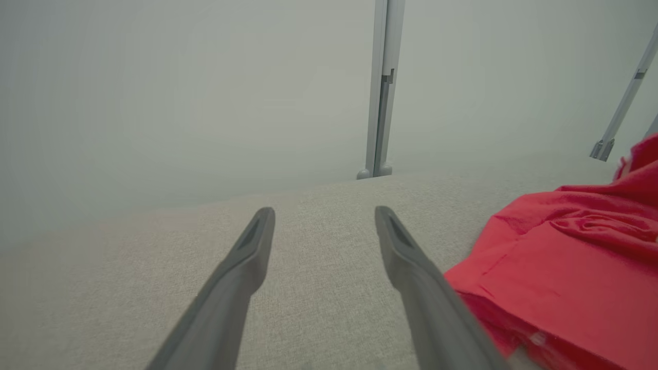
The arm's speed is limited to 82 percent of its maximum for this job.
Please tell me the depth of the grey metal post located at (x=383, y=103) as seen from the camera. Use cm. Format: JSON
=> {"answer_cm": 66.9}
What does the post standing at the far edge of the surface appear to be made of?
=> Metal
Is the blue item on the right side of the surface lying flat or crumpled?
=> The item on the right is red rather than blue, and it is crumpled.
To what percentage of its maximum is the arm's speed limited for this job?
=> The arm's speed is limited to 82 percent of its maximum.
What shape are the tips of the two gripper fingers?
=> The tips of the gripper fingers are rounded.
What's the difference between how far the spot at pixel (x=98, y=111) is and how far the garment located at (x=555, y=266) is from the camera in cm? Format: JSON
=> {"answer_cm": 28.0}
